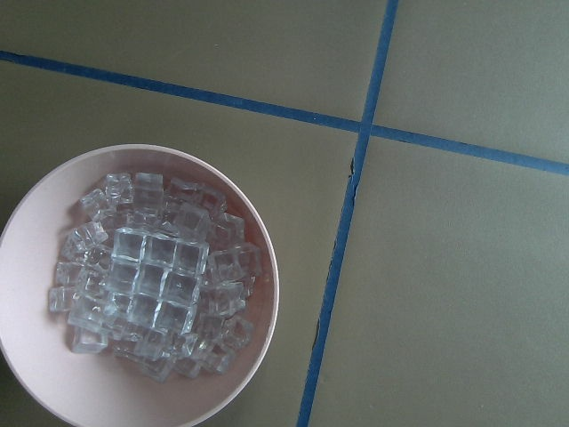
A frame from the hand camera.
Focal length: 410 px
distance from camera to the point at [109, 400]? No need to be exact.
Around 31 centimetres.
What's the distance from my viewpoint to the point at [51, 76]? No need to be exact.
Around 39 centimetres.
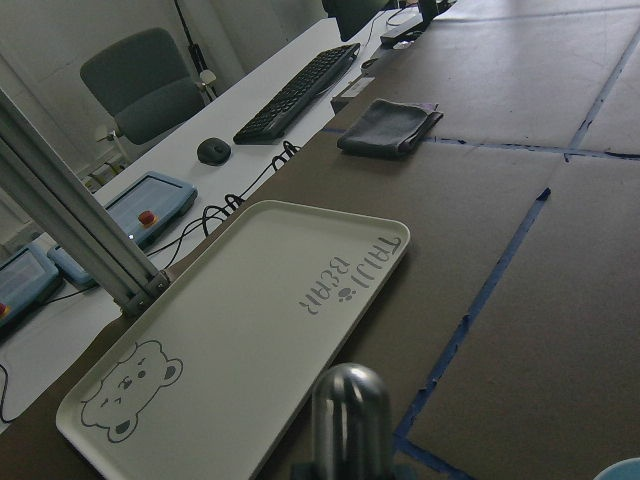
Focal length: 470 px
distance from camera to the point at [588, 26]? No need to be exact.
Around 74 centimetres.
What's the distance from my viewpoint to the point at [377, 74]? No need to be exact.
Around 94 centimetres.
